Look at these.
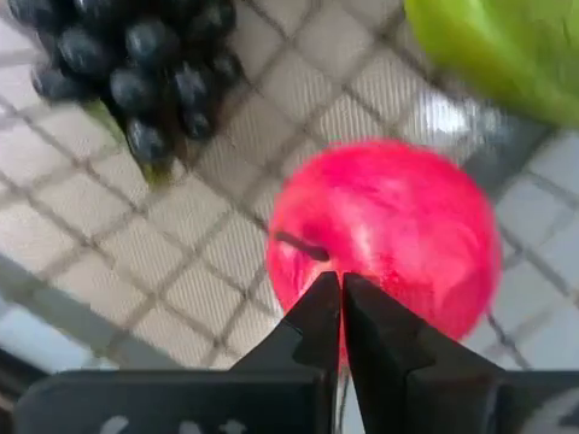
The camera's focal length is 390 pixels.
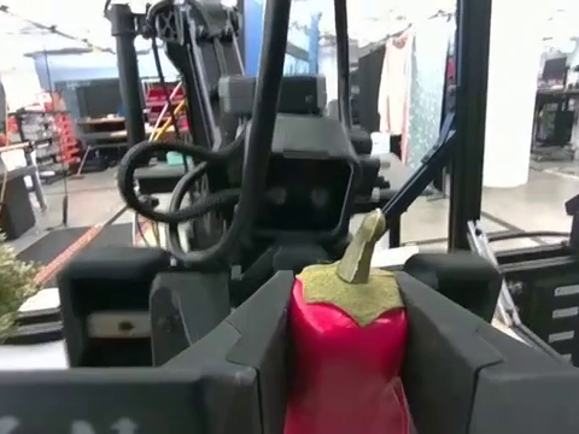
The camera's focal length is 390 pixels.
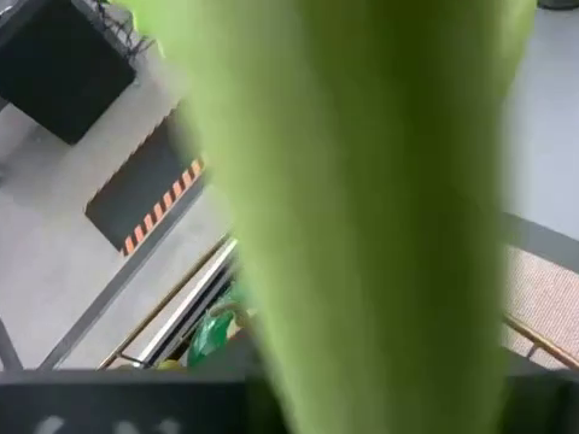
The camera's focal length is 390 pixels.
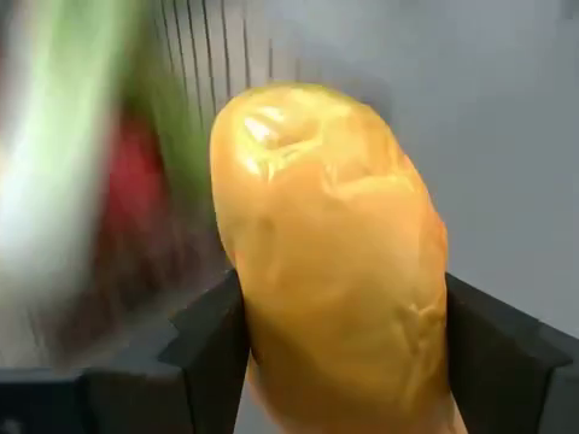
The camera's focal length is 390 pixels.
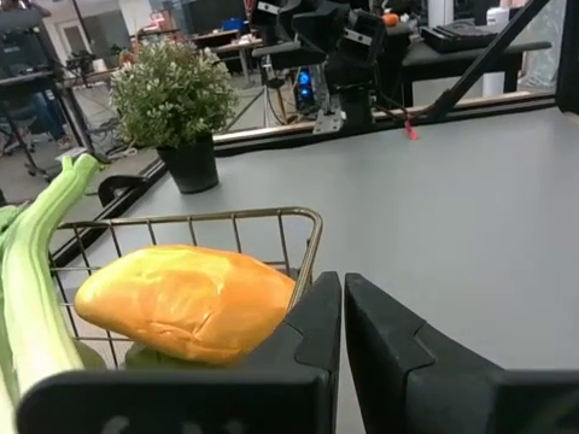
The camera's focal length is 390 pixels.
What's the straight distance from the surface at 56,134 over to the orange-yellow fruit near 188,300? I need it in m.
approximately 4.010 m

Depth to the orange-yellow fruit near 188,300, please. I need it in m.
approximately 0.186 m

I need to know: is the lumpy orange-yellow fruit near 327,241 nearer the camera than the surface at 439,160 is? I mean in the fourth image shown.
yes

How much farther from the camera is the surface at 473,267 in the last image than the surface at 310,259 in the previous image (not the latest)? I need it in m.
0.204 m

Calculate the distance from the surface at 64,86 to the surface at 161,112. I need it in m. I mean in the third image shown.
approximately 0.528 m

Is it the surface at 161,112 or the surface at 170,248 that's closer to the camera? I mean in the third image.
the surface at 170,248

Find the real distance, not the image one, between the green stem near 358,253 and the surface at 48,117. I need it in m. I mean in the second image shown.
approximately 5.406 m

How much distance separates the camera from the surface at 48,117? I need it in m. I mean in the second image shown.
approximately 4.584 m

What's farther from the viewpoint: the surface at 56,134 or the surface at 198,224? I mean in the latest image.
the surface at 56,134

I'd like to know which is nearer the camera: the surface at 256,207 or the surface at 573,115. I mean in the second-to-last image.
the surface at 256,207

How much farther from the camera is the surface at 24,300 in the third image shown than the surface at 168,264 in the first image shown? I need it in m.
1.581 m

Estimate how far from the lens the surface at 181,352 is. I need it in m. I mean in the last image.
approximately 0.177 m

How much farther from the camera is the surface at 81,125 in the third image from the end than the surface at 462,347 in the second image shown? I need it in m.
2.165 m

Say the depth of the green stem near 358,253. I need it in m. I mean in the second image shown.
approximately 0.091 m

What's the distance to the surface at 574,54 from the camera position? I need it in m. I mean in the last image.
approximately 0.573 m

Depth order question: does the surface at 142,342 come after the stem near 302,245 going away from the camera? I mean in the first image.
yes

